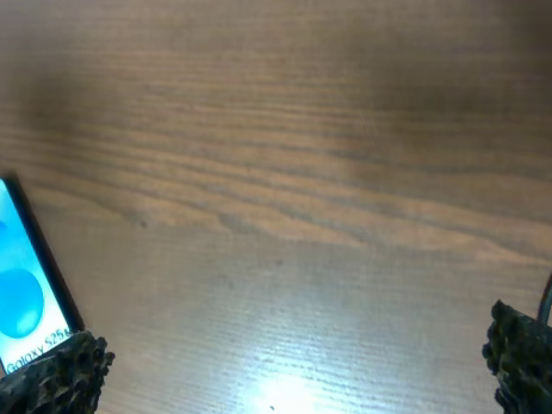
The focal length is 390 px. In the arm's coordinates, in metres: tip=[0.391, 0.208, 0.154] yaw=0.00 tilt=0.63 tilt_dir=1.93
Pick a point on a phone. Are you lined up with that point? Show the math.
Phone: pixel (28, 309)
Spot straight below the gripper: (344, 304)
Offset right in the picture ≈ -0.245 m
Offset up in the picture ≈ -0.010 m
Picture right, in the arm's axes = (cos(yaw), sin(yaw)) = (cos(0.00), sin(0.00)) = (1.000, 0.000)
Picture up, in the arm's axes = (-sin(yaw), cos(yaw)) = (0.000, 1.000)
Move = offset right × picture right + offset up × picture up = -0.245 × (1.000, 0.000) + (-0.010) × (0.000, 1.000) = (-0.245, -0.010) m
Goal = tip + move = (0.391, 0.208) + (-0.245, -0.010) = (0.146, 0.198) m
Distance to move = √((-0.245)² + (-0.010)²) = 0.245 m
Lined up (within 0.02 m)? 0.245 ≥ 0.02, so no
